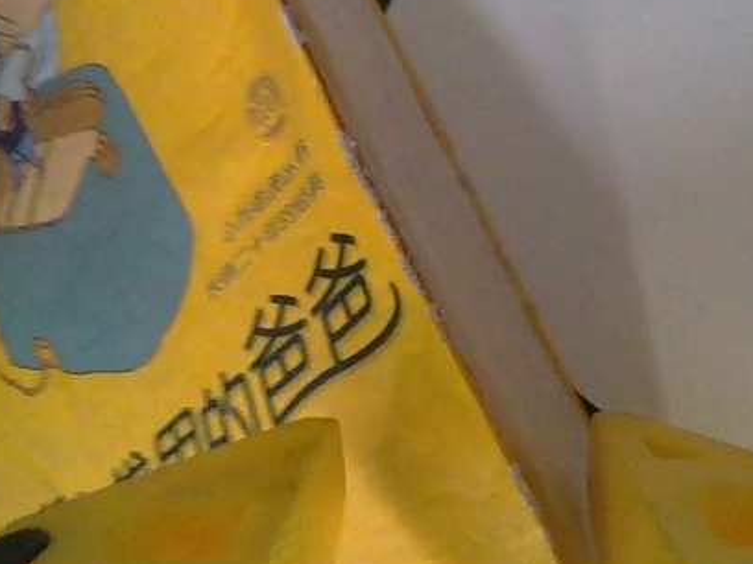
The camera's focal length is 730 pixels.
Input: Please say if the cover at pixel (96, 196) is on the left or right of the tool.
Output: left
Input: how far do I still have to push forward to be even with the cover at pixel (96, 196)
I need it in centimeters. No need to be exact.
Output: about 5 cm
